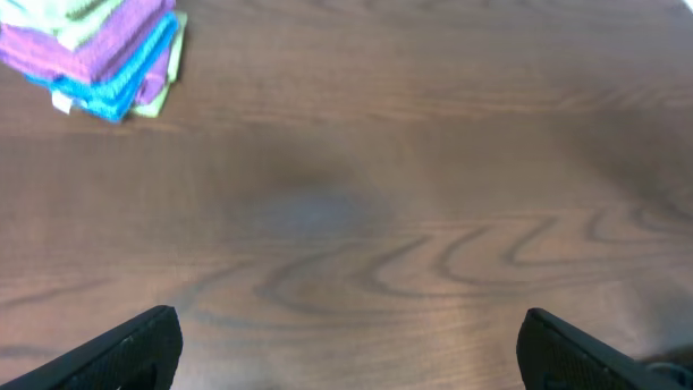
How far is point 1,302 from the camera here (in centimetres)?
34.9

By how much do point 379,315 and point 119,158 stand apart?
35.4 centimetres

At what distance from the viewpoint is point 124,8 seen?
0.400 metres

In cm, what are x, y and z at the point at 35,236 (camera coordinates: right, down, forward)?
(-32.3, 4.3, 37.9)

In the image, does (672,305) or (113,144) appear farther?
(672,305)

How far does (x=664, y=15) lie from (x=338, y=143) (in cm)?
83.4

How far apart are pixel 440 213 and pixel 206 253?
290 mm

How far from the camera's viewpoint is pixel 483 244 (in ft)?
1.560

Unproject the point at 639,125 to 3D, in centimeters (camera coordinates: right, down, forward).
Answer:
(50.8, -12.1, 63.3)

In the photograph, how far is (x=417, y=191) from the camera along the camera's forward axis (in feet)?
1.610

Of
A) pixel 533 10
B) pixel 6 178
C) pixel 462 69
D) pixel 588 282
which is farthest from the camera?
pixel 533 10

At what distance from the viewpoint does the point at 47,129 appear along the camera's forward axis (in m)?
0.429

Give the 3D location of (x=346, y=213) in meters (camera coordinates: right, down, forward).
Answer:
(0.000, 0.023, 0.457)

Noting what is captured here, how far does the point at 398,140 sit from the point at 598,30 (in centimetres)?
54.3

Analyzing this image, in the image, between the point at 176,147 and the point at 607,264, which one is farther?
the point at 607,264

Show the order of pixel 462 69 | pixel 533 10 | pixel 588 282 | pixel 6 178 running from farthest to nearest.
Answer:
pixel 533 10 > pixel 462 69 > pixel 588 282 > pixel 6 178

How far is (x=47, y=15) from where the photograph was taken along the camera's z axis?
358 millimetres

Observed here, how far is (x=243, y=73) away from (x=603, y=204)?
0.560 meters

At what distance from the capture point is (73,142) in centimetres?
42.9

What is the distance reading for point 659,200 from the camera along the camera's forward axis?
565 mm

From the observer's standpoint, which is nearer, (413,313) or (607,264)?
(413,313)

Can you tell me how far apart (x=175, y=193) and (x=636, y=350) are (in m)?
0.593

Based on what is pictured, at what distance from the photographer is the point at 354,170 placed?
486 millimetres
